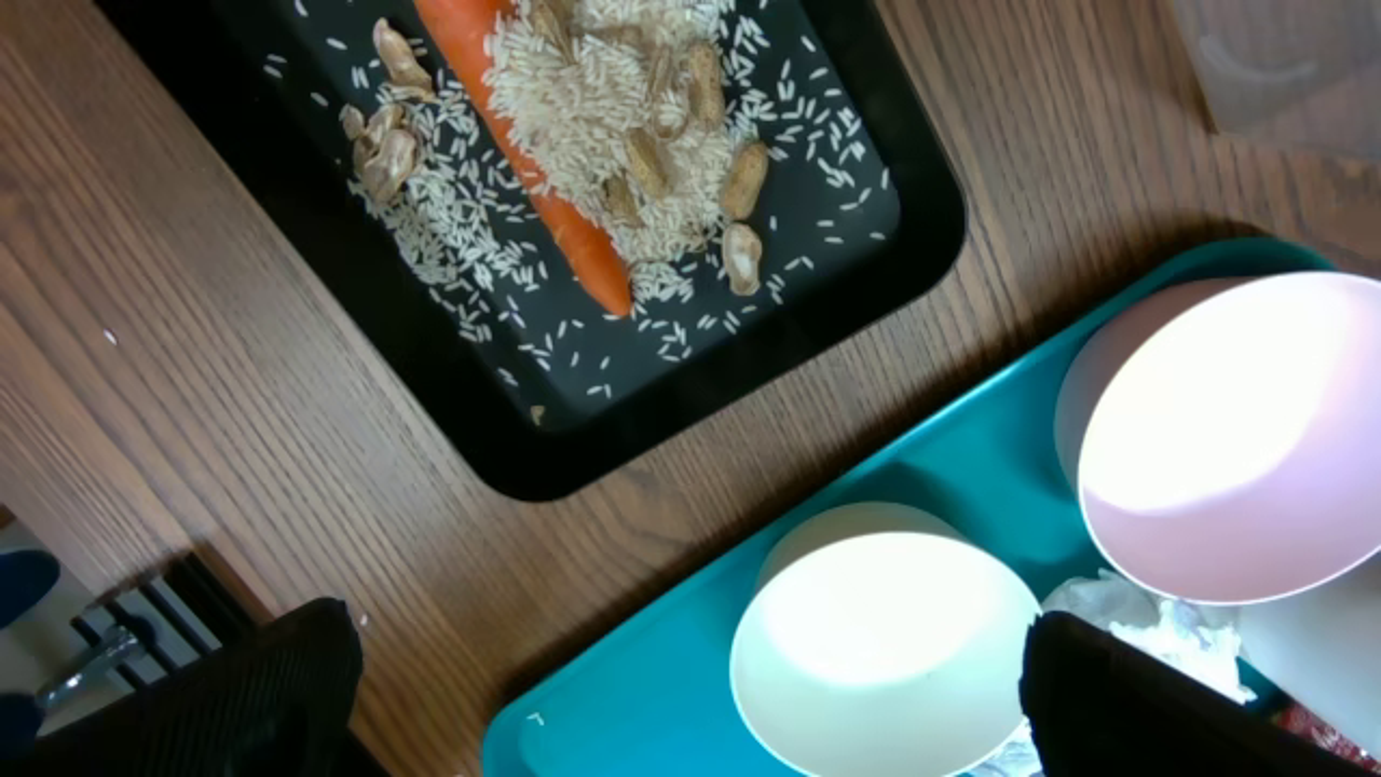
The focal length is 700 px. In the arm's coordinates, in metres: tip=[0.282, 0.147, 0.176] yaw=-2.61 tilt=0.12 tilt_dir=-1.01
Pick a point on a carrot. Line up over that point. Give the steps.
Carrot: pixel (458, 35)
Spot straight below the gripper: (693, 320)
Gap right in the image ≈ -0.071 m
Gap up in the image ≈ 0.094 m
Image right, in the arm's axes = (cos(yaw), sin(yaw)) = (cos(-2.61), sin(-2.61)) = (-0.862, -0.507)
Image up, in the arm's axes = (-sin(yaw), cos(yaw)) = (0.507, -0.862)
Move = gap right × image right + gap up × image up = -0.071 × (-0.862, -0.507) + 0.094 × (0.507, -0.862) = (0.109, -0.045) m
Goal = tip + move = (0.282, 0.147) + (0.109, -0.045) = (0.391, 0.102) m
Distance to move = √(0.109² + (-0.045)²) = 0.118 m
Lined up before moving (within 0.02 m)? 0.118 ≥ 0.02, so no
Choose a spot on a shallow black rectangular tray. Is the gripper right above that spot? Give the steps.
Shallow black rectangular tray: pixel (203, 39)
Spot straight below the gripper: (693, 320)
Gap right in the image ≈ -0.165 m
Gap up in the image ≈ 0.096 m
Image right, in the arm's axes = (cos(yaw), sin(yaw)) = (cos(-2.61), sin(-2.61)) = (-0.862, -0.507)
Image up, in the arm's axes = (-sin(yaw), cos(yaw)) = (0.507, -0.862)
Move = gap right × image right + gap up × image up = -0.165 × (-0.862, -0.507) + 0.096 × (0.507, -0.862) = (0.191, 0.001) m
Goal = tip + move = (0.282, 0.147) + (0.191, 0.001) = (0.473, 0.148) m
Distance to move = √(0.191² + 0.001²) = 0.191 m
Lined up (within 0.02 m)? 0.191 ≥ 0.02, so no
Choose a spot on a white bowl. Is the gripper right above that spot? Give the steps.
White bowl: pixel (879, 639)
Spot straight below the gripper: (693, 320)
Gap right in the image ≈ 0.084 m
Gap up in the image ≈ -0.142 m
Image right, in the arm's axes = (cos(yaw), sin(yaw)) = (cos(-2.61), sin(-2.61)) = (-0.862, -0.507)
Image up, in the arm's axes = (-sin(yaw), cos(yaw)) = (0.507, -0.862)
Move = gap right × image right + gap up × image up = 0.084 × (-0.862, -0.507) + (-0.142) × (0.507, -0.862) = (-0.144, 0.080) m
Goal = tip + move = (0.282, 0.147) + (-0.144, 0.080) = (0.138, 0.227) m
Distance to move = √((-0.144)² + 0.080²) = 0.165 m
Lined up (within 0.02 m)? 0.165 ≥ 0.02, so no
